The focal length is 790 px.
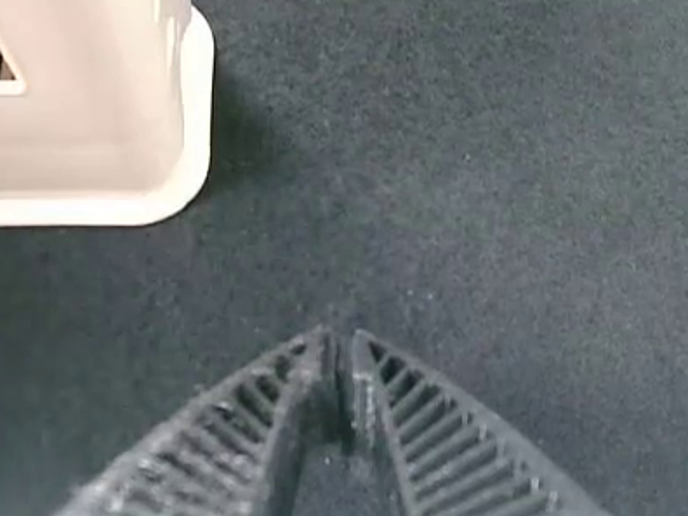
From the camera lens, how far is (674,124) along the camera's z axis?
0.701ft

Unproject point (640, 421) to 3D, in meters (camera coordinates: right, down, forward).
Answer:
(0.070, 0.038, 0.185)

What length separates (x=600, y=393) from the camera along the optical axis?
0.187m

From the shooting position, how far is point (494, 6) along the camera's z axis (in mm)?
226

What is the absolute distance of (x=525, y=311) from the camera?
0.194 metres

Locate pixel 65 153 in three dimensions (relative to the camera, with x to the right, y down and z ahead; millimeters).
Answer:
(-60, -23, 174)

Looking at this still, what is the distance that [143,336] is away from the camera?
0.190 m

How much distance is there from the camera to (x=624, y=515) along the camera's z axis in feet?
0.583

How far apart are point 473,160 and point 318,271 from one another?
5.2 centimetres

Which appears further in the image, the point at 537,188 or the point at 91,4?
the point at 537,188

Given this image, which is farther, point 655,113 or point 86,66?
point 655,113

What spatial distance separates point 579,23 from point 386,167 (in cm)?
7.5

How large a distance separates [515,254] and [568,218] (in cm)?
1.8

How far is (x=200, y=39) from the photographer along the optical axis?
21.0cm

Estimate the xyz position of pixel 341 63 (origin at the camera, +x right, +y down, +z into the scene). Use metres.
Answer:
(-0.001, -0.054, 0.218)

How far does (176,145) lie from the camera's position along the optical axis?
7.41 inches

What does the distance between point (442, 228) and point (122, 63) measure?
3.53 inches

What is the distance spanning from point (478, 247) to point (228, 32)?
0.093 metres

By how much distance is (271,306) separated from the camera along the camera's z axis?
0.632 feet

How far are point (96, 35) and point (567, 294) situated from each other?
0.124 meters
